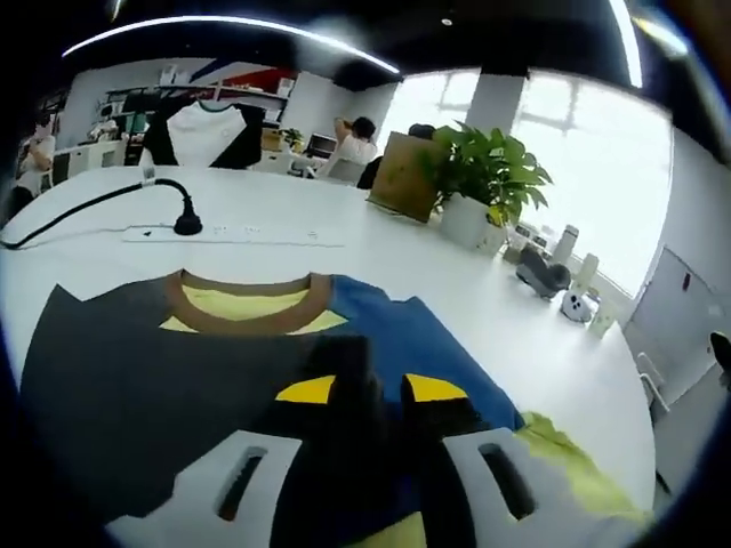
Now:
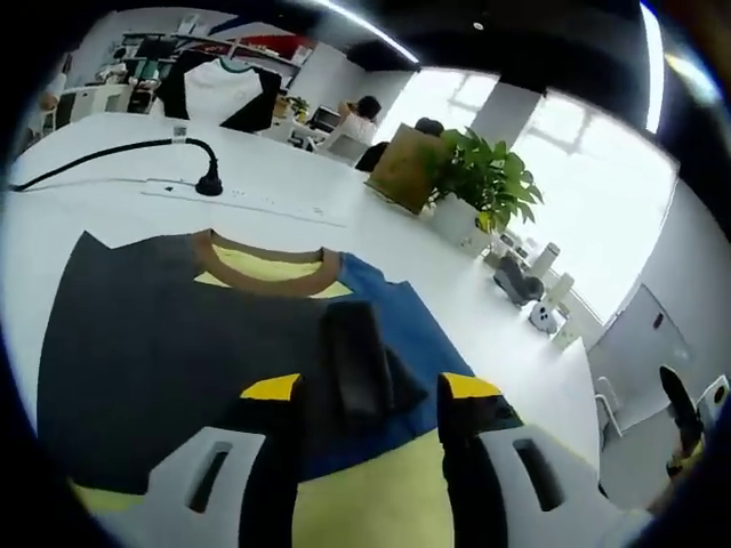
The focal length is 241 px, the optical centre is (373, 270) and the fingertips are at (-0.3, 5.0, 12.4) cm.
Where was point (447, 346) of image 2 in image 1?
[465, 360]
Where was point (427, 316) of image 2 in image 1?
[442, 332]
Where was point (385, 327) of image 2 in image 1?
[387, 355]
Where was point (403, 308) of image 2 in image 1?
[412, 328]
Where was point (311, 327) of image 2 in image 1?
[294, 368]
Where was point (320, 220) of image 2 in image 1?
[313, 244]
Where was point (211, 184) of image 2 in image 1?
[188, 223]
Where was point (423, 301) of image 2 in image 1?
[436, 316]
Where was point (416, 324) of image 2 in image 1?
[428, 343]
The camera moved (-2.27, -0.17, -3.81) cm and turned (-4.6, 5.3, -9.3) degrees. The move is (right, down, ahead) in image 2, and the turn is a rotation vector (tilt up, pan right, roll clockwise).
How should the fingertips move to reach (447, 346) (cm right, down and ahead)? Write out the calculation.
In image 1: (465, 360)
Lens distortion: too large to triangulate
Estimated depth ~ 21.6 cm
Right of the camera ~ 7.1 cm
Down from the camera ~ 7.3 cm
From the fingertips = (right, down, depth) - fingertips = (7.1, 7.3, 21.6) - (-0.3, 5.0, 12.4) = (7.4, 2.3, 9.2) cm
Is that point where the fingertips would close? no
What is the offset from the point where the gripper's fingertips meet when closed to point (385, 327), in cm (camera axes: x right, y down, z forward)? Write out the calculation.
In image 1: (387, 355)
Lens distortion: small
Without the rotation = (387, 355) rotated by (4.6, -5.3, 9.3) degrees = (353, 333)
Disparity in x = 353 - 385 = -32 px
Pixels from centre = 353 - 373 = -20 px
Depth = (focal length * move right - pixels from centre * move ahead) / disparity = (241 * (-2.27) - (-20) * (-3.81)) / (-32) = (-547.07 - 76.2) / (-32) = -623.27 / (-32) = 19.5 cm
Right of the camera = (x - centre x) * depth / focal length = (385 - 373) * 19.5 / 241 = 1.0 cm
Down from the camera = (y - centre y) * depth / focal length = (327 - 270) * 19.5 / 241 = 4.6 cm
From the fingertips = (right, down, depth) - fingertips = (1.0, 4.6, 19.5) - (-0.3, 5.0, 12.4) = (1.3, -0.4, 7.1) cm
Is that point where the fingertips would close? no
